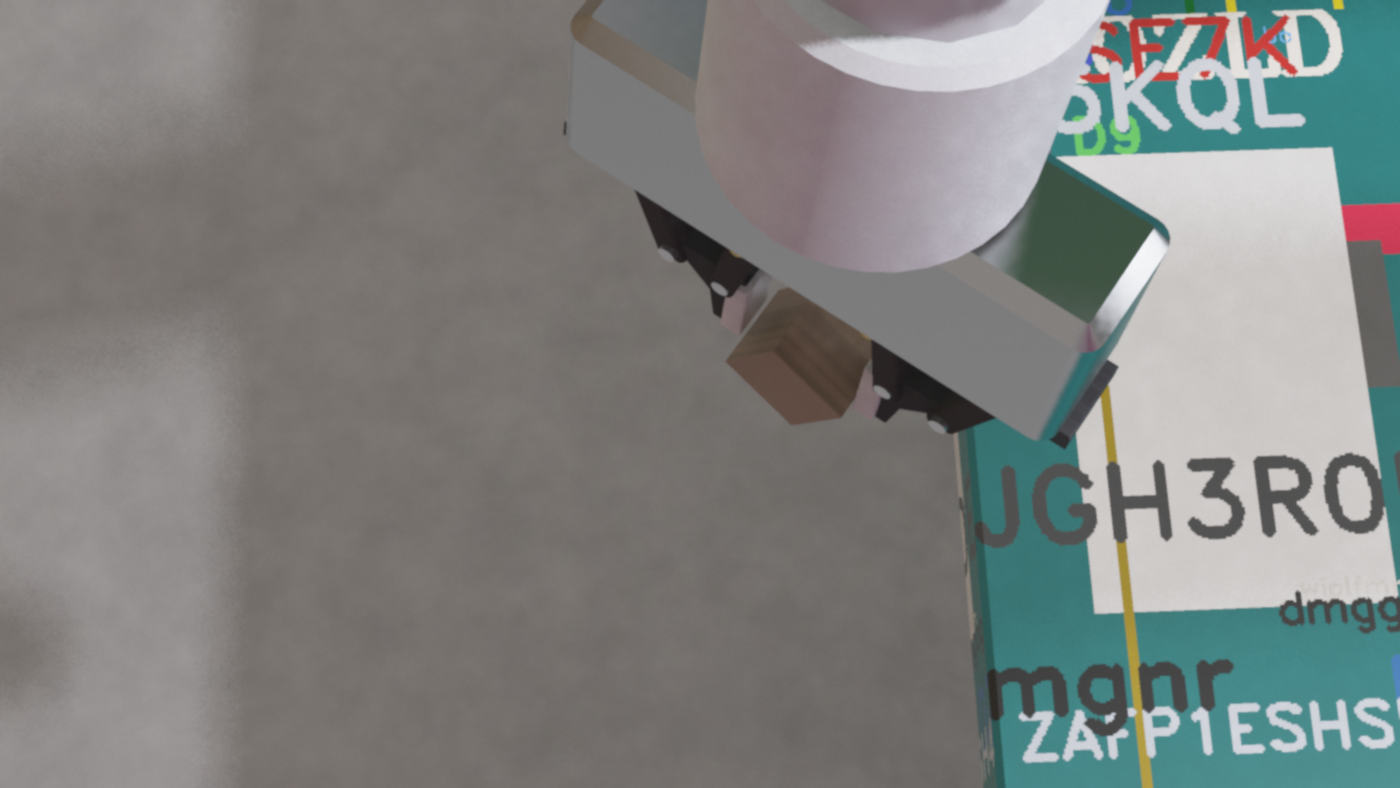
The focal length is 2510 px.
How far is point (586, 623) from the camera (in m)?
1.540
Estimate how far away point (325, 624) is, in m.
1.538
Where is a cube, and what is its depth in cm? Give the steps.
Position in the image: (802, 359)
Edges: (753, 325), (853, 398)
Size in pixels = √((853 - 753)² + (398 - 325)²) = 124 px
True size ≈ 3.1 cm
Distance from the camera = focal length × true size / size in pixels = 2510 × 3.1 / 124 = 62.8 cm
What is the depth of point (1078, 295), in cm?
48.8
